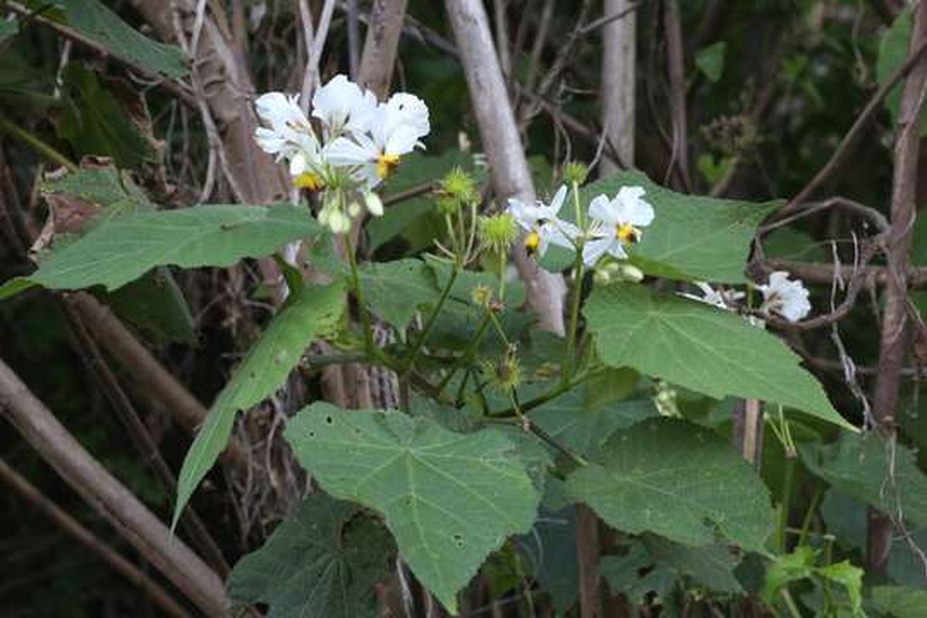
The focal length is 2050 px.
Q1. I'd like the distance from the camera to the green leaf located at (x=172, y=242).
1: 34.5 inches
2: 23.7 inches
A1. 1

Q2. Would you say the green stem located at (x=574, y=320) sits under 22 inches away from the camera?
1: No
2: Yes
A2. 1

Q3. I need the actual distance from the green stem located at (x=574, y=320) to the flower cluster located at (x=342, y=141), not the on-screen one.
1: 11.6 inches
2: 5.4 inches
A3. 2

